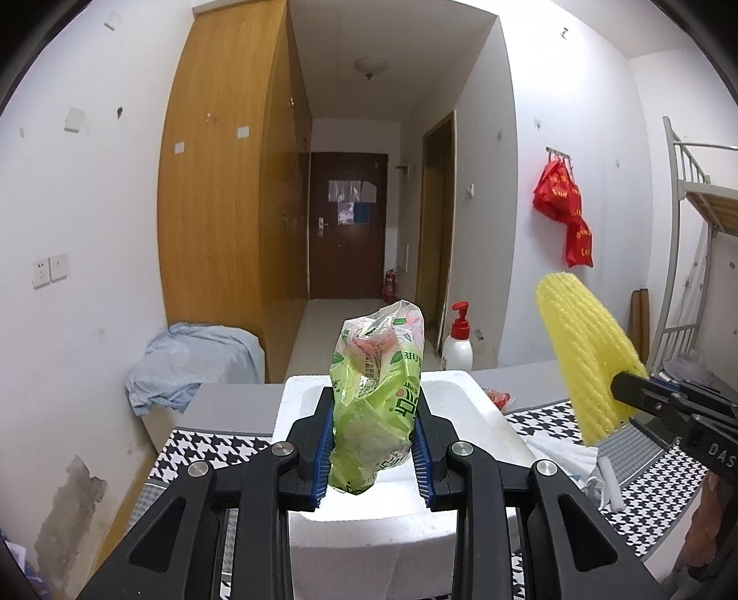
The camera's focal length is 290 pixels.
Using depth, how far is the spot at [180, 324] from the spot at [468, 114]?
Answer:
2.27 m
Please estimate how far the spot at [295, 139] lies from the spot at [456, 265].
Answer:
1.71 m
From the spot at [359, 168], how far is the spot at [512, 368]?
Answer:
3.57 m
I need to know which of the spot at [456, 265] and the spot at [512, 368] is farther from the camera.
Answer:
The spot at [456, 265]
